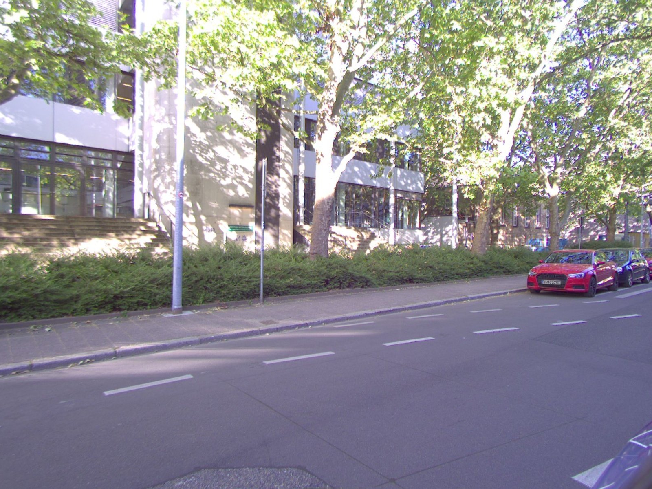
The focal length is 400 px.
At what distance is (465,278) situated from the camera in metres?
15.2

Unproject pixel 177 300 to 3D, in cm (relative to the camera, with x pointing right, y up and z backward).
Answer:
(-292, -107, -790)

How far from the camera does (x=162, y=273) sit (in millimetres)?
8510

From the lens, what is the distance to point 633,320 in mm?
8157

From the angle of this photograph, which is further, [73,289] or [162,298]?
[162,298]

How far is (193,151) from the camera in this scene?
16.5m

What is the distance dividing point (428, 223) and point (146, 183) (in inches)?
1340

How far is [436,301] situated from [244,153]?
1128 cm

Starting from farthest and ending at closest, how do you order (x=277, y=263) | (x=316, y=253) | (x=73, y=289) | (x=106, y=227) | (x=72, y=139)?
(x=72, y=139), (x=106, y=227), (x=316, y=253), (x=277, y=263), (x=73, y=289)

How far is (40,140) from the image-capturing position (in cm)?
1722

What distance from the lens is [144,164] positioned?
17.3 m

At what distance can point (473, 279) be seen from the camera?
15.5 metres

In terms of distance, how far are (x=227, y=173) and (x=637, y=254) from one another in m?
17.2

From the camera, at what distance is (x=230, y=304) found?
347 inches

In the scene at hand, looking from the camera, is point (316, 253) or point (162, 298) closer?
point (162, 298)

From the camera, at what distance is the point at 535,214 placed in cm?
5580

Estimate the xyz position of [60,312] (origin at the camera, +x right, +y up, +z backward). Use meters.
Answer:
(-4.63, -1.14, -6.95)

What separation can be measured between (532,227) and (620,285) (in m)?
43.7

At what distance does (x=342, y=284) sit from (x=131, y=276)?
5469mm

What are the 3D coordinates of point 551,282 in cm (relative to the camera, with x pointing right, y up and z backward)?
(695, -112, -1262)

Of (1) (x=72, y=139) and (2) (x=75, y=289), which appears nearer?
(2) (x=75, y=289)

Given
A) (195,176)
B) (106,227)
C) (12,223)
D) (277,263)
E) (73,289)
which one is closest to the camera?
(73,289)

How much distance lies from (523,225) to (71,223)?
52.6 meters
